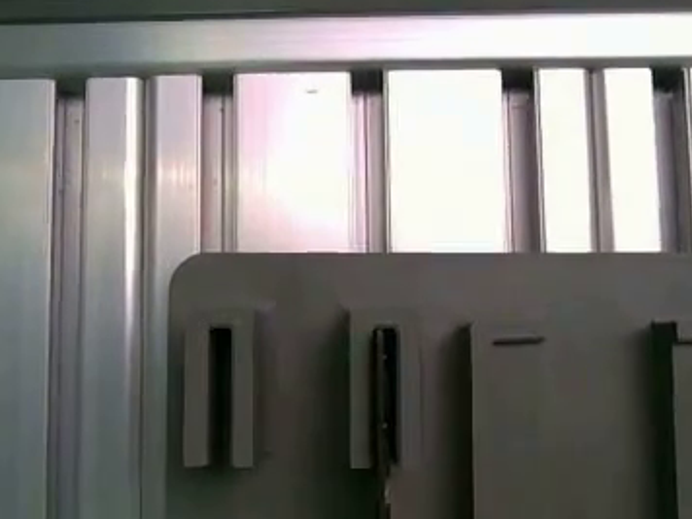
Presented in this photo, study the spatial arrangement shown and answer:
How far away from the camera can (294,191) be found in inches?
7.86

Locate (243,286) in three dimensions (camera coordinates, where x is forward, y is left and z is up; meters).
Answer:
(0.191, 0.026, -0.007)

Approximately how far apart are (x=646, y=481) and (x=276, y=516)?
9.1 centimetres

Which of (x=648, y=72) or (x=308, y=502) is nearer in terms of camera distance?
(x=308, y=502)

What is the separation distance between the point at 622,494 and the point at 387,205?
9.2 cm

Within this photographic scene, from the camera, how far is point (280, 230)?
0.651ft

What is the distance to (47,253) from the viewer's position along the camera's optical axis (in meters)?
0.20

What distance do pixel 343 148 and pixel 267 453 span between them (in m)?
0.08

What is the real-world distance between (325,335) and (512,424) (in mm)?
49

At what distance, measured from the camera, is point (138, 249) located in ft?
0.65

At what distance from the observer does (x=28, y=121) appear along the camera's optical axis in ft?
0.66

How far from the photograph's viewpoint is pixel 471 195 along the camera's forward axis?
201 mm

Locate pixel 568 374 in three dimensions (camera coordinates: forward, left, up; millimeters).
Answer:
(191, -55, -28)

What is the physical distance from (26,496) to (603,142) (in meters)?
0.17

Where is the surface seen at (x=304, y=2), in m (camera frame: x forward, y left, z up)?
(0.207, 0.011, 0.069)

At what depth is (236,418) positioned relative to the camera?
16.6 cm

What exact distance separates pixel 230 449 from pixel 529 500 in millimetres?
70

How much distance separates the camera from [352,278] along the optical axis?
0.630ft

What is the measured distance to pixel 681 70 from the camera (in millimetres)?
208
